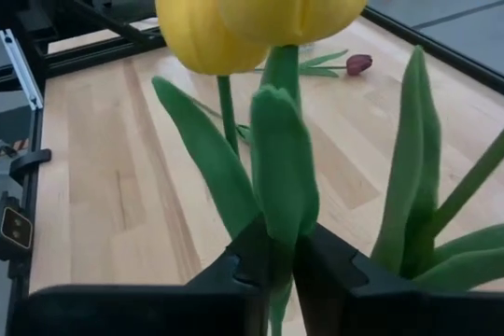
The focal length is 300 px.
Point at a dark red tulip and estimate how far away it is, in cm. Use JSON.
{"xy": [359, 62], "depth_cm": 53.8}
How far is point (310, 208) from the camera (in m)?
0.086
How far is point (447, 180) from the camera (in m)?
0.386
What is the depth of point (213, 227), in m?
0.368
